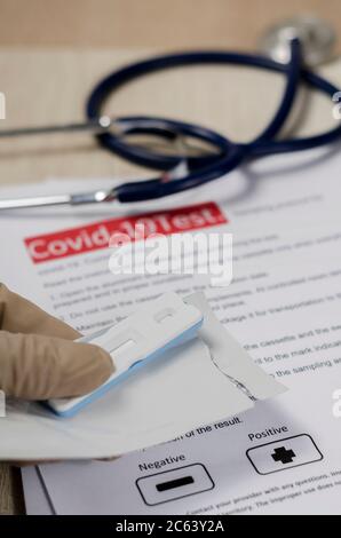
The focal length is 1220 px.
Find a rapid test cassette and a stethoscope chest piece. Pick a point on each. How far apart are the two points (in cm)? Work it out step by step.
Rapid test cassette: at (137, 343), depth ≈ 45.7 cm
Stethoscope chest piece: at (307, 36), depth ≈ 69.5 cm
Offset across the image ≈ 18.4 cm
Depth offset = 69.5 - 45.7 = 23.8 cm
Total distance = √(offset across the image² + depth offset²) = √(18.4² + 23.8²) = 30.1 cm
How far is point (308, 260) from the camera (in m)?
0.550
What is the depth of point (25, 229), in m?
0.572
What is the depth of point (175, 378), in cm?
45.7
